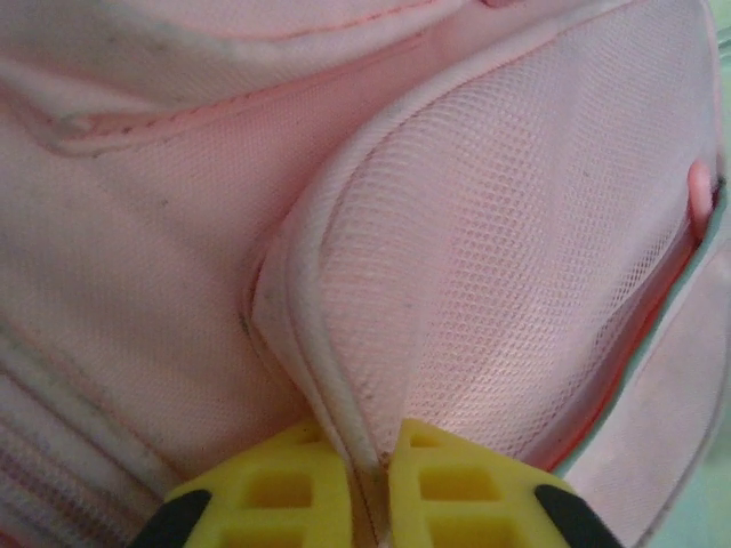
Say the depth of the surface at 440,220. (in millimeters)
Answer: Around 89 mm.
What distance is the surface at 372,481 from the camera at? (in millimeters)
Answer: Around 75 mm.
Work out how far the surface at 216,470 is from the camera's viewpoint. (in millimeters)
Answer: Around 69 mm.
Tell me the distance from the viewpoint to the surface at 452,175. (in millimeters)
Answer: Around 90 mm.
